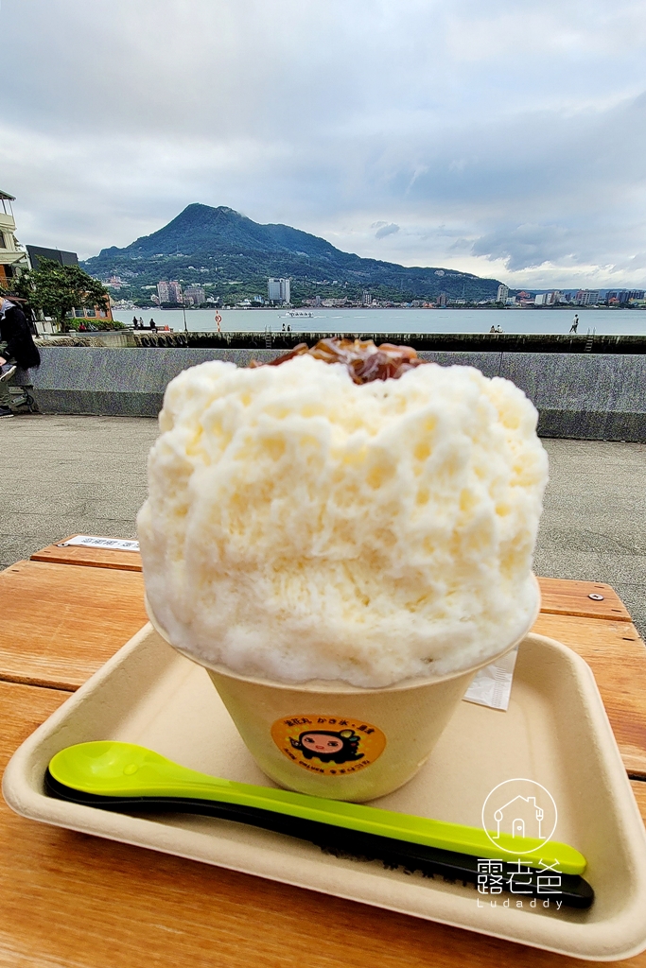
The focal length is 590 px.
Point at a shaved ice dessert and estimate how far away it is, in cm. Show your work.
Pixel: (343, 518)
Endpoints: (137, 522), (540, 510)
Size in pixels = √((540 - 137)² + (522 - 510)²) = 403 px
True size ≈ 12.5 cm
Distance from the camera = focal length × true size / size in pixels = 590 × 12.5 / 403 = 18.3 cm
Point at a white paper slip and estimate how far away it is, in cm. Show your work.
Pixel: (101, 543)
Endpoints: (56, 545), (138, 545)
Size in pixels = 138 - 56 = 82 px
True size ≈ 6.2 cm
Distance from the camera = focal length × true size / size in pixels = 590 × 6.2 / 82 = 44.6 cm
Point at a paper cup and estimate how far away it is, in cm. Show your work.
Pixel: (340, 727)
Endpoints: (234, 721), (443, 727)
Size in pixels = √((443 - 234)² + (727 - 721)²) = 209 px
True size ≈ 7.2 cm
Distance from the camera = focal length × true size / size in pixels = 590 × 7.2 / 209 = 20.3 cm
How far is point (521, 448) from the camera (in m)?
0.21
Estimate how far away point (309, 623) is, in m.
0.18
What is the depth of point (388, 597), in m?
0.18
